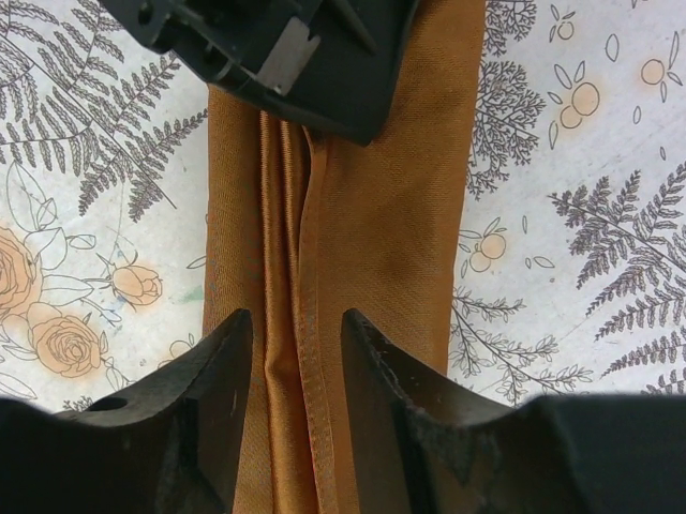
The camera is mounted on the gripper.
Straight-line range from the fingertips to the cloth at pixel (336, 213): 40mm.
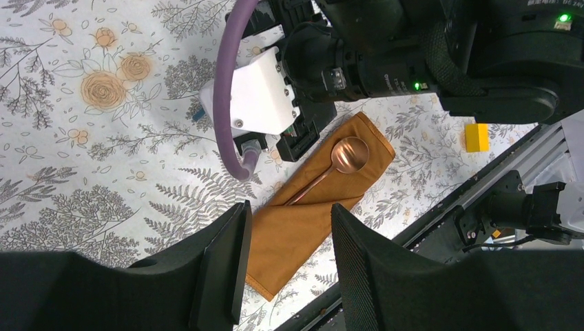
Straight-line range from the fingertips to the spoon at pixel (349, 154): 264mm.
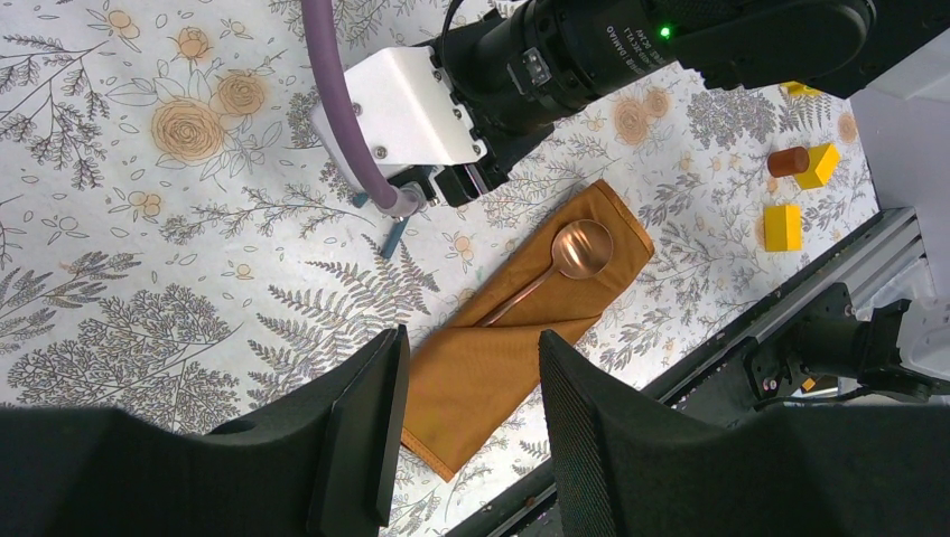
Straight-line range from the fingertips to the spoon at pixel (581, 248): 265mm.
